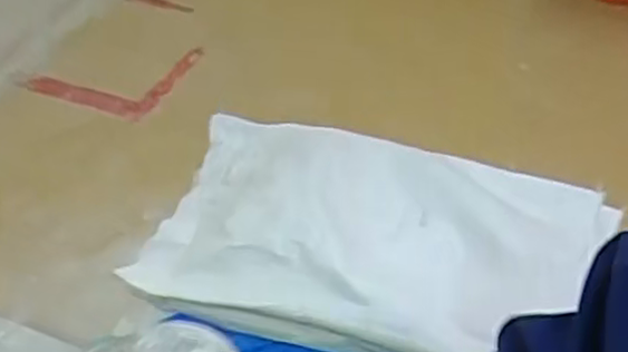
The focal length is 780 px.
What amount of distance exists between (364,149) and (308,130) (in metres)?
0.125

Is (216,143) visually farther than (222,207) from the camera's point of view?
Yes

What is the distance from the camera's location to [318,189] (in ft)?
4.225

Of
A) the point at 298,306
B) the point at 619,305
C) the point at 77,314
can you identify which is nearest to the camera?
the point at 619,305

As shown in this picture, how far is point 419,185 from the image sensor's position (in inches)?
52.15

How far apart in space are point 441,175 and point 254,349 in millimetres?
432

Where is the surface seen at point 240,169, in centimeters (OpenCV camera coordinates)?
(-13.2, -1.0, 140.3)

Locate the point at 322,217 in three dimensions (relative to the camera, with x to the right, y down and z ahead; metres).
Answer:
(0.014, 0.067, 1.251)

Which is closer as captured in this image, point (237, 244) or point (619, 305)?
point (619, 305)

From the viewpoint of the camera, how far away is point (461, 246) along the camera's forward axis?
127.0 cm

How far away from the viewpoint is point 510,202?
4.410ft

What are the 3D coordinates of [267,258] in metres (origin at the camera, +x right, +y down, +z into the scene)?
(-0.074, 0.131, 1.224)

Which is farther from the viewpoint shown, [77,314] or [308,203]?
[77,314]

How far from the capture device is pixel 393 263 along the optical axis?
1242mm

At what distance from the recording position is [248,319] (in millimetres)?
1227

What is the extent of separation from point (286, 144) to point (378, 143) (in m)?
0.164

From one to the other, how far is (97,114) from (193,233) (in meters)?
1.184

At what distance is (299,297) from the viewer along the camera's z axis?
1.185m

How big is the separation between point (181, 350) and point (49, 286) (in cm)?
138.4

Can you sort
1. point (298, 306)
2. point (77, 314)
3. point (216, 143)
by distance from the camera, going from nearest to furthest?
1. point (298, 306)
2. point (216, 143)
3. point (77, 314)

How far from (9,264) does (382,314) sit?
1123 mm

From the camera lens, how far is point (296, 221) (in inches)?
49.27

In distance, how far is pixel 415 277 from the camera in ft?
4.043
